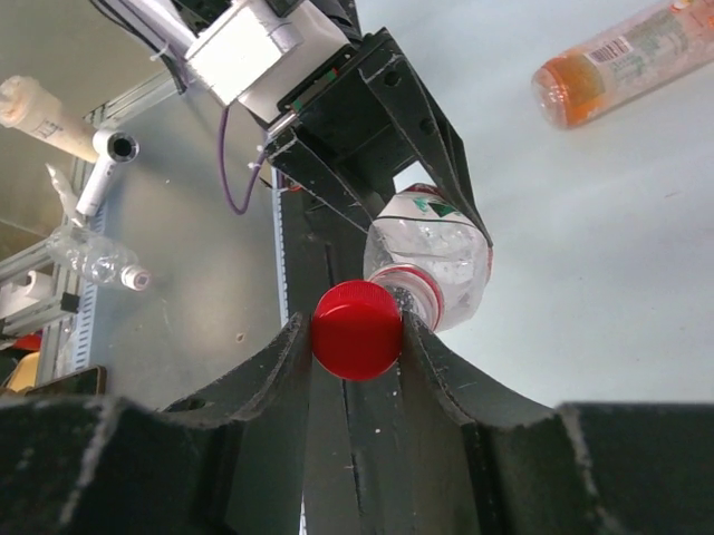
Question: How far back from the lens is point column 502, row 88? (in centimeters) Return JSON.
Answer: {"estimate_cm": 48}

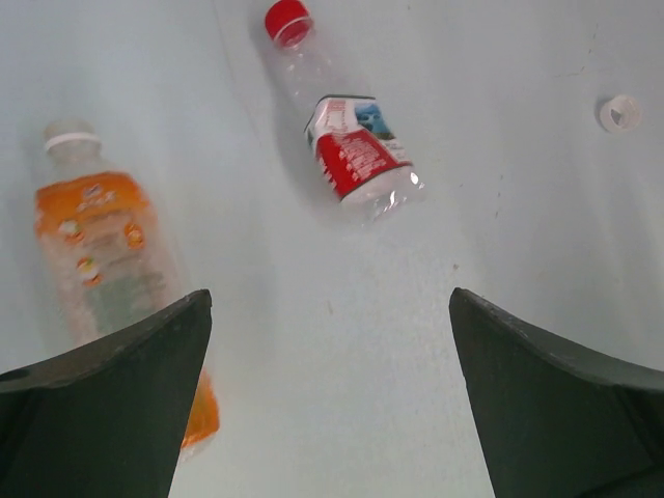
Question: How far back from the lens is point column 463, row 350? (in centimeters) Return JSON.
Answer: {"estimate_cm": 14}

